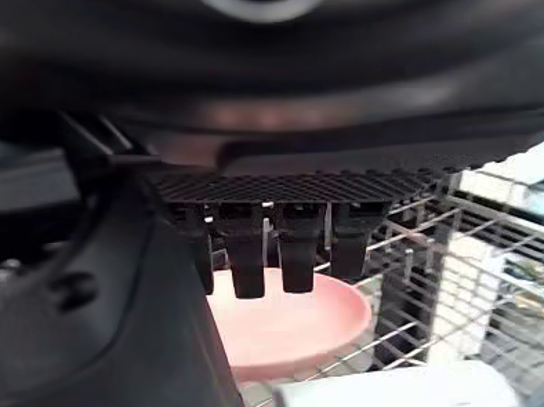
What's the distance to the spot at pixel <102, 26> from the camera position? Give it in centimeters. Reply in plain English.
Seen from the camera, the spot at pixel <102, 26> lies at a depth of 4.6 cm.
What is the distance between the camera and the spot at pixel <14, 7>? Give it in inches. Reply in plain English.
The spot at pixel <14, 7> sits 1.7 in from the camera.
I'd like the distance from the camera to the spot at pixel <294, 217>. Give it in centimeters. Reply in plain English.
The depth of the spot at pixel <294, 217> is 13.9 cm.
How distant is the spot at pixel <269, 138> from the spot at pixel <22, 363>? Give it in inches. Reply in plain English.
distance from the spot at pixel <22, 363> to the spot at pixel <269, 138> is roughly 1.6 in
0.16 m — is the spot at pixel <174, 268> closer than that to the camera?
yes
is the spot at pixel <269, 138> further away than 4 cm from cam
yes
